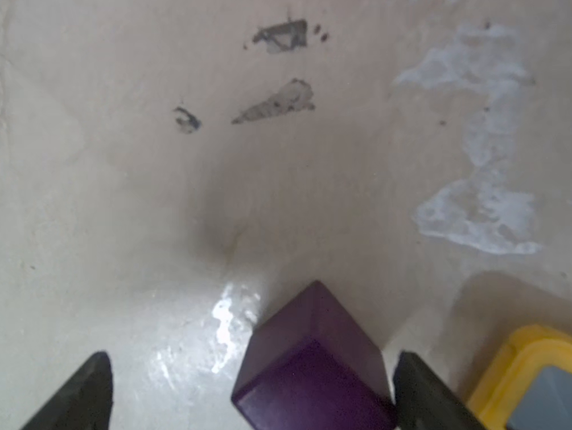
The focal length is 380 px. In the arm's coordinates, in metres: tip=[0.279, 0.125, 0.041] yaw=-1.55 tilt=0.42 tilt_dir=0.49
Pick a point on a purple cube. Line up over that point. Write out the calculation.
Purple cube: at (312, 380)
Spot straight below the gripper: (256, 383)
Gap right in the picture ≈ 0.014 m
Gap up in the picture ≈ 0.002 m
Picture right, in the arm's axes = (cos(yaw), sin(yaw)) = (cos(-1.55), sin(-1.55)) = (0.021, -1.000)
Picture up, in the arm's axes = (-sin(yaw), cos(yaw)) = (1.000, 0.021)
Move = gap right × picture right + gap up × picture up = 0.014 × (0.021, -1.000) + 0.002 × (1.000, 0.021) = (0.002, -0.014) m
Goal = tip + move = (0.279, 0.125) + (0.002, -0.014) = (0.281, 0.111) m
Length of the move = √(0.002² + (-0.014)²) = 0.014 m
Lined up already (within 0.02 m)? 0.014 < 0.02, so yes
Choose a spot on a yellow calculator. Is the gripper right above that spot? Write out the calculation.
Yellow calculator: at (500, 358)
Spot straight below the gripper: (256, 383)
Gap right in the picture ≈ 0.062 m
Gap up in the picture ≈ 0.003 m
Picture right, in the arm's axes = (cos(yaw), sin(yaw)) = (cos(-1.55), sin(-1.55)) = (0.021, -1.000)
Picture up, in the arm's axes = (-sin(yaw), cos(yaw)) = (1.000, 0.021)
Move = gap right × picture right + gap up × picture up = 0.062 × (0.021, -1.000) + 0.003 × (1.000, 0.021) = (0.004, -0.062) m
Goal = tip + move = (0.279, 0.125) + (0.004, -0.062) = (0.283, 0.063) m
Length of the move = √(0.004² + (-0.062)²) = 0.062 m
Lined up (within 0.02 m)? 0.062 ≥ 0.02, so no
